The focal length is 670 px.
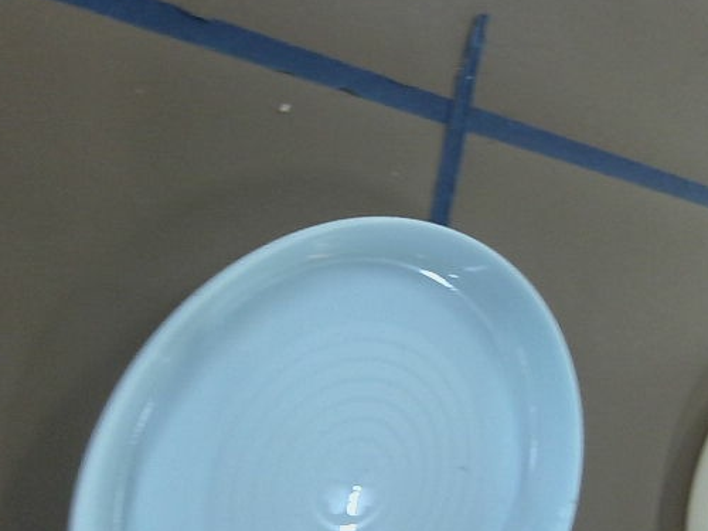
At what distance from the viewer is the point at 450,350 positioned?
241 millimetres

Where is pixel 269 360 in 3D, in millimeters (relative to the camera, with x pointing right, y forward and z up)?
(-27, 211, -30)

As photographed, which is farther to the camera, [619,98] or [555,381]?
[619,98]

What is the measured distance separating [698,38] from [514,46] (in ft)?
0.378

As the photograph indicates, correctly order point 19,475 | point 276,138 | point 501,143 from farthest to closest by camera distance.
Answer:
point 501,143, point 276,138, point 19,475

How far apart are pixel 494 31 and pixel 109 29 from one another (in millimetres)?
144

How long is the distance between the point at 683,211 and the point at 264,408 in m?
0.228

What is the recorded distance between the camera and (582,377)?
0.963 ft

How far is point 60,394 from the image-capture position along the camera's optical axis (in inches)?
7.61

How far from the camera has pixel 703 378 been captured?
0.333 meters

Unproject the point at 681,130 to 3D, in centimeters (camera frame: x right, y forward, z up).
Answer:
(15.5, 31.6, 6.4)

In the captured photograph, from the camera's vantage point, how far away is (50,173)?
19.1 cm

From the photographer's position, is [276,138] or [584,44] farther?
[584,44]

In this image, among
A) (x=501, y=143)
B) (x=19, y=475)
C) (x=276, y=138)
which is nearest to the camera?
(x=19, y=475)

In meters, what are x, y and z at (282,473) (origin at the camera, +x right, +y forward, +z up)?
(-0.023, 0.214, -0.067)

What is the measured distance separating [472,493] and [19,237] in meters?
0.177

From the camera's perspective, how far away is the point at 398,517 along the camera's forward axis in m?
0.234

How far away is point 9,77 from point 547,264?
206 mm

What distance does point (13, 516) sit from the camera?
0.617 ft

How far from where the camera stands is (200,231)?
211 millimetres

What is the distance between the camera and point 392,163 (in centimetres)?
24.3

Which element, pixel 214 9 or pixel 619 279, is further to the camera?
pixel 619 279

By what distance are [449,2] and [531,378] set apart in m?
0.145
